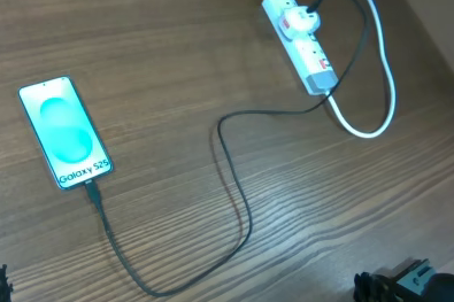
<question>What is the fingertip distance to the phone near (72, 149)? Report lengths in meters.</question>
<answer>From the fingertips, the distance to the phone near (72, 149) comes to 0.400 m.</answer>
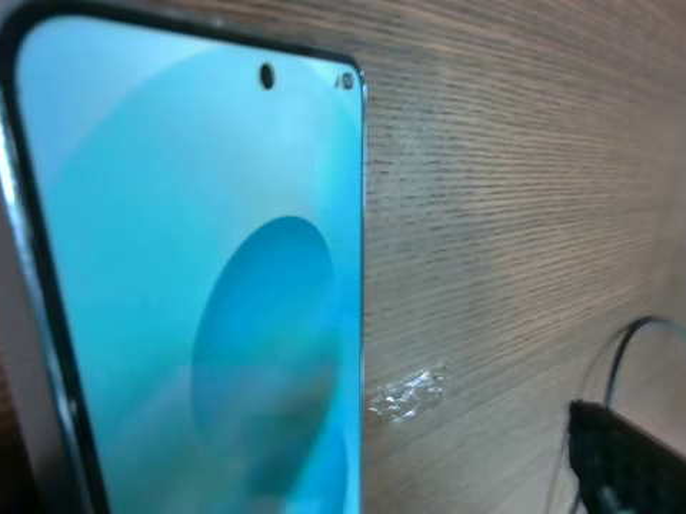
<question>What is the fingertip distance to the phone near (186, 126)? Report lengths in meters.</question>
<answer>From the fingertips, the distance to the phone near (186, 126) comes to 0.067 m.</answer>
